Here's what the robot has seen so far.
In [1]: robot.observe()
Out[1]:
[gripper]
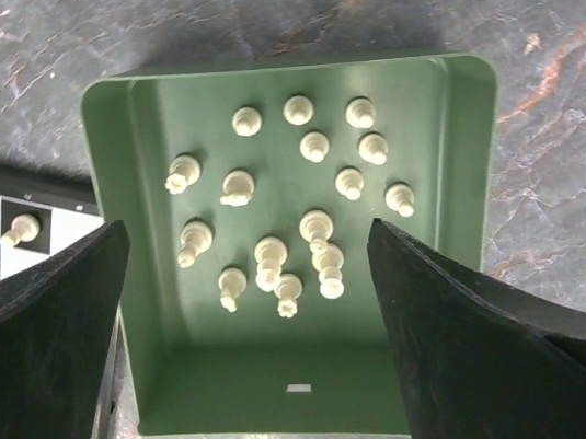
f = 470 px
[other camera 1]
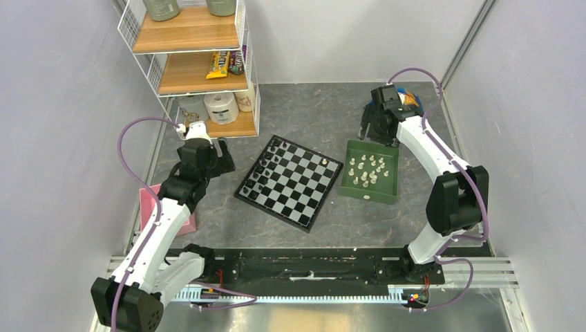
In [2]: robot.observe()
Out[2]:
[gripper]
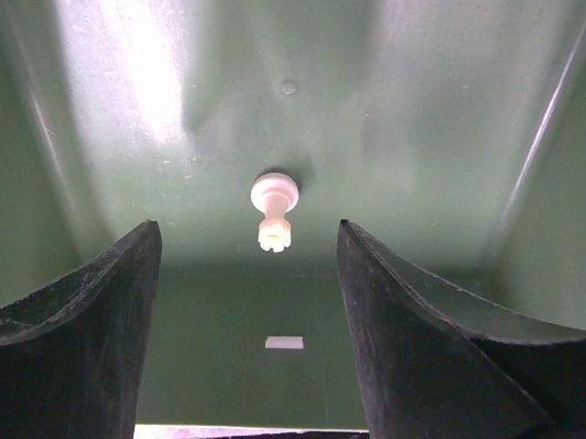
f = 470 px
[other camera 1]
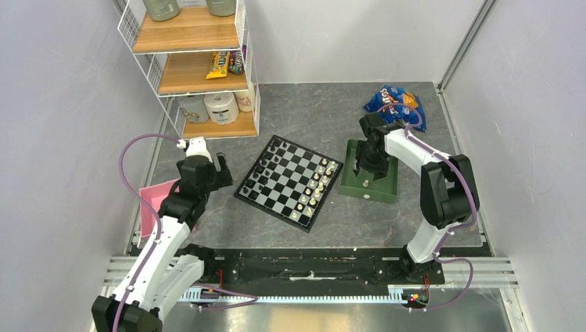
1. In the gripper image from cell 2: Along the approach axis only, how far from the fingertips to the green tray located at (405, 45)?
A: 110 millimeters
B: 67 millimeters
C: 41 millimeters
C
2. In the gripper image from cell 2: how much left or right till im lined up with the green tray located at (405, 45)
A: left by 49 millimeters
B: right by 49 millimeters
B
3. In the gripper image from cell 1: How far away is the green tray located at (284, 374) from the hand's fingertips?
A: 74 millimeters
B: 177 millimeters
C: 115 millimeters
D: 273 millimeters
B
